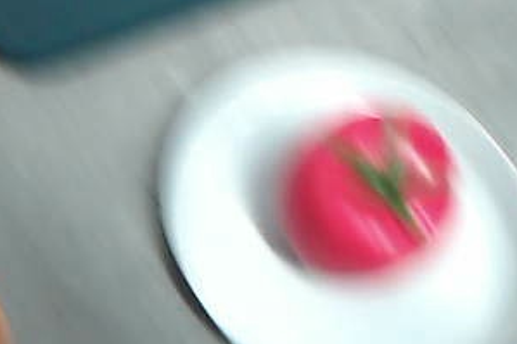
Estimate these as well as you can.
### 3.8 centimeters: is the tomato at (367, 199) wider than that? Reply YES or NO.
YES

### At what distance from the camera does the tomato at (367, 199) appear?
32.0 centimeters

